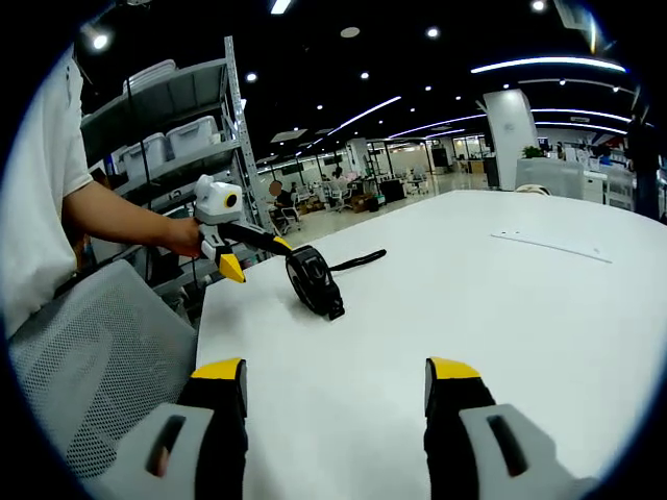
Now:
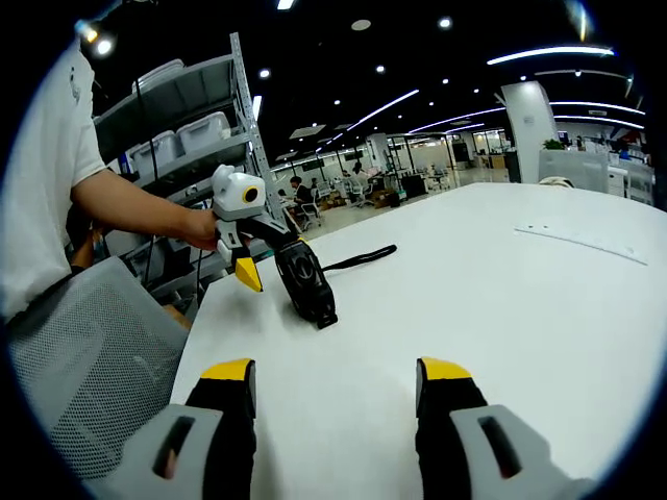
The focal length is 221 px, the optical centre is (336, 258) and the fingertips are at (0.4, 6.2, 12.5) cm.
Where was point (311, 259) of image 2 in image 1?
[321, 262]
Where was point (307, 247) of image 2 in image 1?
[316, 251]
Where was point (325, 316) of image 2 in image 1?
[335, 309]
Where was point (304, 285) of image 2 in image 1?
[316, 284]
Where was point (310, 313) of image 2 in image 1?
[320, 307]
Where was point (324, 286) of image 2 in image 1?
[332, 285]
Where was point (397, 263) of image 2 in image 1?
[387, 266]
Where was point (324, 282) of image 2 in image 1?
[332, 282]
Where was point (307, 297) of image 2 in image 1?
[318, 294]
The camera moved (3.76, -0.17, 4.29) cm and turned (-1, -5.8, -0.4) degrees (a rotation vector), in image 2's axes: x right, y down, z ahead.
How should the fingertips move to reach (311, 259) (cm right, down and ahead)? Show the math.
In image 1: (321, 262)
Lens distortion: small
Without the rotation = (321, 262) rotated by (1, 5.8, 0.4) degrees = (343, 258)
Shift in x = 343 - 311 = 32 px
Pixels from centre = 343 - 336 = 7 px
Depth = (focal length × move right - pixels from centre × move ahead) / shift = (221 × 3.76 - 7 × 4.29) / 32 = (830.96 - 30.03) / 32 = 800.93 / 32 = 25.0 cm
Right of the camera = (x - centre x) × depth / focal length = (311 - 336) × 25.0 / 221 = -2.8 cm
Down from the camera = (y - centre y) × depth / focal length = (259 - 258) × 25.0 / 221 = 0.1 cm
From the fingertips = (right, down, depth) - fingertips = (-2.8, 0.1, 25.0) - (0.4, 6.2, 12.5) = (-3.2, -6.1, 12.5) cm
Between the fingers? no
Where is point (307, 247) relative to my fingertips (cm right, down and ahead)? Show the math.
In image 1: (316, 251)
Lens distortion: small
Without the rotation = (316, 251) rotated by (1, 5.8, 0.4) degrees = (338, 247)
Shift in x = 338 - 307 = 31 px
Pixels from centre = 338 - 336 = 2 px
Depth = (focal length × move right - pixels from centre × move ahead) / shift = (221 × 3.76 - 2 × 4.29) / 31 = (830.96 - 8.58) / 31 = 822.38 / 31 = 26.5 cm
Right of the camera = (x - centre x) × depth / focal length = (307 - 336) × 26.5 / 221 = -3.5 cm
Down from the camera = (y - centre y) × depth / focal length = (247 - 258) × 26.5 / 221 = -1.3 cm
From the fingertips = (right, down, depth) - fingertips = (-3.5, -1.3, 26.5) - (0.4, 6.2, 12.5) = (-3.9, -7.5, 14.0) cm
Between the fingers? no
